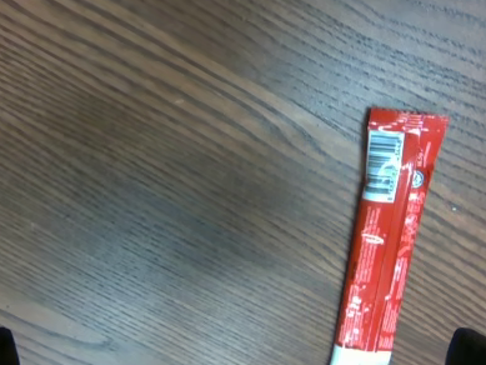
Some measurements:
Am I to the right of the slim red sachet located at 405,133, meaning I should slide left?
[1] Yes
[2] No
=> [2] No
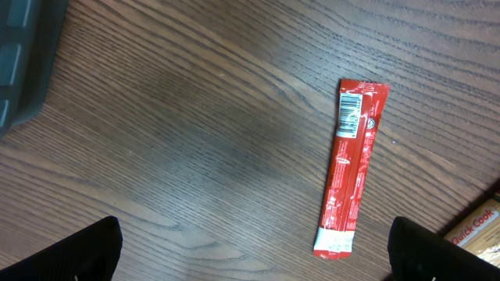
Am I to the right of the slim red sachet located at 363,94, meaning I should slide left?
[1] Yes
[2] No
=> [2] No
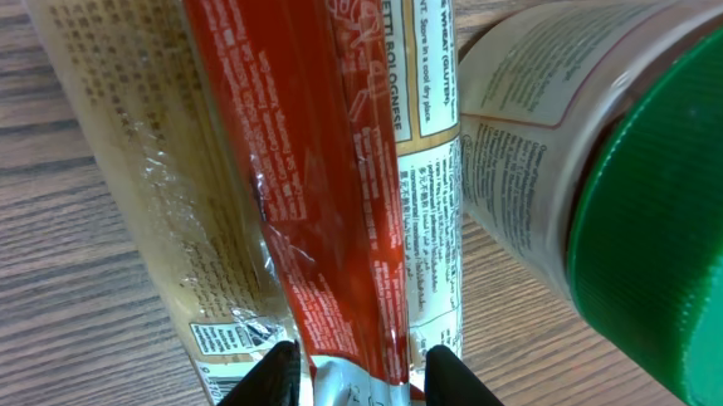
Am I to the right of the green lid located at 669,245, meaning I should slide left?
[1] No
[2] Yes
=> [1] No
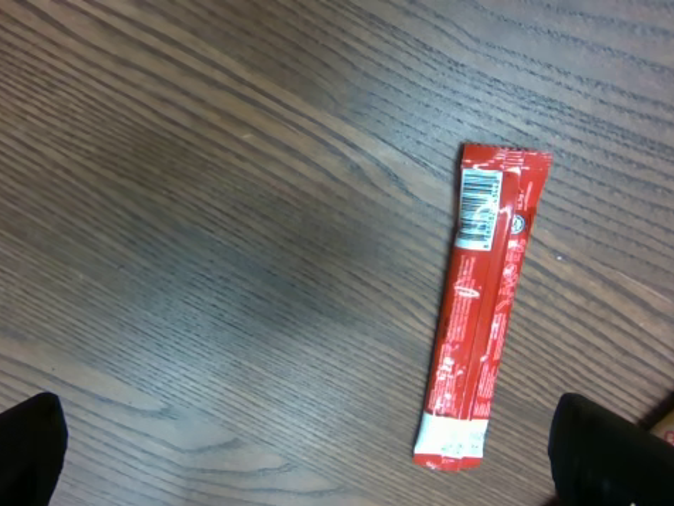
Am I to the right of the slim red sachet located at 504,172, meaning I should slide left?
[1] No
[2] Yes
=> [1] No
